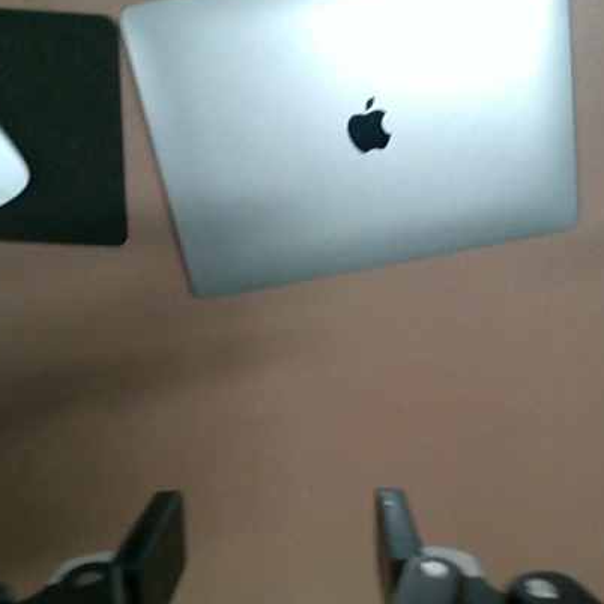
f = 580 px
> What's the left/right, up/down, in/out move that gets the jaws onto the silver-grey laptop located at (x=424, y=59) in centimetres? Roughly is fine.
Right by 9 cm, up by 21 cm and forward by 26 cm
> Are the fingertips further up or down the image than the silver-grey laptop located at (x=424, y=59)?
Down
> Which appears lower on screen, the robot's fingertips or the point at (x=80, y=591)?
The point at (x=80, y=591)
